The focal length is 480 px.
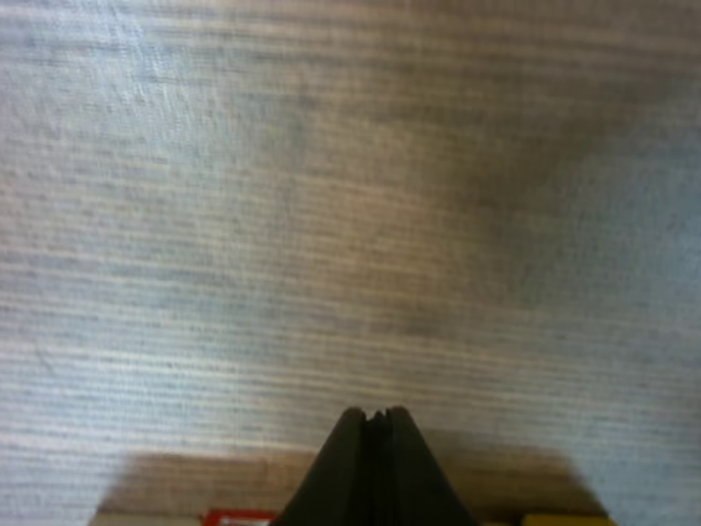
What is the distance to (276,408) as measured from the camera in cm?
12.4

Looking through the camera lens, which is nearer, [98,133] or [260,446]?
[98,133]

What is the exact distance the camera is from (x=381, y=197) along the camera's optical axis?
0.106 metres

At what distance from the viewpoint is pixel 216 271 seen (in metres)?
0.111

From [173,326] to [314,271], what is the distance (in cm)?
3.7

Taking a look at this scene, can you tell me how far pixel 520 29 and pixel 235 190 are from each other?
69mm

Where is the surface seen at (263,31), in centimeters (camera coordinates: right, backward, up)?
(-1.7, -9.5, 4.6)

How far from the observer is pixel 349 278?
11.2 centimetres

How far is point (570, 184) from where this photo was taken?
0.106 m

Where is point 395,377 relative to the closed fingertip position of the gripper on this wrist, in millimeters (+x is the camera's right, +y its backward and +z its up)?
(7, -26, 5)

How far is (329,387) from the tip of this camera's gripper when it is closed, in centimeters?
2.9

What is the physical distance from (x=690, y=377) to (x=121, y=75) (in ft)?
0.515

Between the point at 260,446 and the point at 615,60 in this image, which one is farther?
the point at 260,446

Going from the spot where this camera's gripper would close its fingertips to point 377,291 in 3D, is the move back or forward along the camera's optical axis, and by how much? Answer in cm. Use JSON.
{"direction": "forward", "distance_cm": 1.9}

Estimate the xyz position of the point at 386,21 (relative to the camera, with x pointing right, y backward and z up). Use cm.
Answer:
(0.7, -9.5, 4.9)

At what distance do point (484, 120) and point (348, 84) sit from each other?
30 millimetres

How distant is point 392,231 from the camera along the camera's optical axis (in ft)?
0.357

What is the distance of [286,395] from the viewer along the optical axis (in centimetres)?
12.2

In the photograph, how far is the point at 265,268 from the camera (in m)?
0.111

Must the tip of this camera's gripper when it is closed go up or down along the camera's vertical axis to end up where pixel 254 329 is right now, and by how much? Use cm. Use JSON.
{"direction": "up", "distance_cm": 1.8}

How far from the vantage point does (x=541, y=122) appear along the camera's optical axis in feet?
0.332

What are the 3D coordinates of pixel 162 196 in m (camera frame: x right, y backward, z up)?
(-0.041, -0.106, 0.014)

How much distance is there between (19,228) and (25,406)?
0.153 ft

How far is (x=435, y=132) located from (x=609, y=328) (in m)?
0.068
